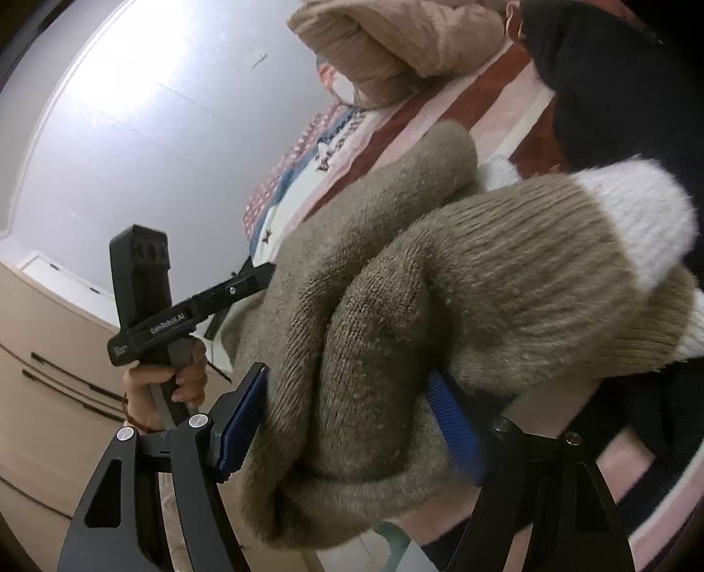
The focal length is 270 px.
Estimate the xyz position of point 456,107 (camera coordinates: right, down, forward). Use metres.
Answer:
(0.154, -0.270, 0.290)

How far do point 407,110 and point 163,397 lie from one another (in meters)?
0.527

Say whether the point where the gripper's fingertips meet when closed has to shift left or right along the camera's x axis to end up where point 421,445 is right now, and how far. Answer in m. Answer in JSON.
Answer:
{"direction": "right", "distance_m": 0.028}

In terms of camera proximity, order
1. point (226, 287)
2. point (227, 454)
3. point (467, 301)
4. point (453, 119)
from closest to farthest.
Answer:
point (227, 454) < point (467, 301) < point (226, 287) < point (453, 119)

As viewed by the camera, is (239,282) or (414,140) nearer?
(239,282)

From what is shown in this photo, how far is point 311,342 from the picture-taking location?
0.324ft

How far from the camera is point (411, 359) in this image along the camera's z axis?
0.324 ft

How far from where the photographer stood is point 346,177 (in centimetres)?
41.8

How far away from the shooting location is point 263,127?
5.308ft

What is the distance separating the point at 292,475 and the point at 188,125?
2.137 metres

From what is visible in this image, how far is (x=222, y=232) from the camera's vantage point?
6.095 ft

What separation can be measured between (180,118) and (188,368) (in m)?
2.041

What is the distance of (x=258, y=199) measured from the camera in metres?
0.773

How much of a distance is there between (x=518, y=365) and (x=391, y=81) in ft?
1.613

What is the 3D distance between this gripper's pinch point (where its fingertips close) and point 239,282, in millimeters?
109

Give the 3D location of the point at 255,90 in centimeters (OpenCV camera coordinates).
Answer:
(-66.7, -150.5, 145.0)

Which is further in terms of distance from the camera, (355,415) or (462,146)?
(462,146)

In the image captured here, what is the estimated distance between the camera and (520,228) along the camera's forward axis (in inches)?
2.89

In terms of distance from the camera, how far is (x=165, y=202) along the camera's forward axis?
1.567 meters

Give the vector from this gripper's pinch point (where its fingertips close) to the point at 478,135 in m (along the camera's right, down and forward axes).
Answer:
(0.150, -0.224, 0.114)

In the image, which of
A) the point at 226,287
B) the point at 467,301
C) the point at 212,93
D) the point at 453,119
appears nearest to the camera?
the point at 467,301

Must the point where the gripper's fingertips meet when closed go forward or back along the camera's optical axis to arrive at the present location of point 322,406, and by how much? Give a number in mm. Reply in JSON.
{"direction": "back", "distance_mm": 37}

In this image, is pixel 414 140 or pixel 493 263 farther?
pixel 414 140

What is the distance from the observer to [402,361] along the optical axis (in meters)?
0.097

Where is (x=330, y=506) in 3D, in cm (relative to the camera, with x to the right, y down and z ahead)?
(-0.7, 8.2, 8.4)

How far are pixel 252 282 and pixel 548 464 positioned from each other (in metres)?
0.198

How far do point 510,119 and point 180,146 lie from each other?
203.5cm
